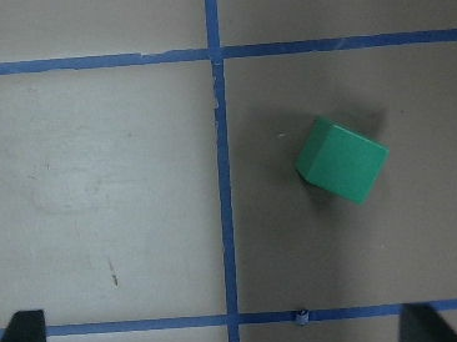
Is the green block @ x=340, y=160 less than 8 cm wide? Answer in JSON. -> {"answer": true}
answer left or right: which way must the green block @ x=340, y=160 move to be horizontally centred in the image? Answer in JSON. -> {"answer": "left"}
